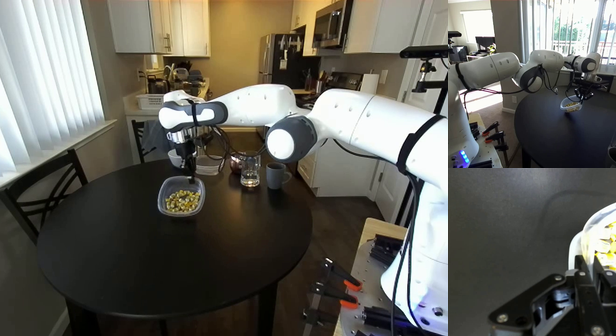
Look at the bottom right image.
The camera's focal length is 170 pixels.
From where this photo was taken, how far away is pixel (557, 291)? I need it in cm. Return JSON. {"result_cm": 11.4}
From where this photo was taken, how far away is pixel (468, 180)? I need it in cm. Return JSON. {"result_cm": 25.7}
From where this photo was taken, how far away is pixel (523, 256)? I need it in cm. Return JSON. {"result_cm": 27.2}
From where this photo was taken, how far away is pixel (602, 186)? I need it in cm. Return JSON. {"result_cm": 24.3}
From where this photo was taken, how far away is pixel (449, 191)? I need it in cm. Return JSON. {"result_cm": 26.1}
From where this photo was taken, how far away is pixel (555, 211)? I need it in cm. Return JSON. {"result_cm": 25.5}
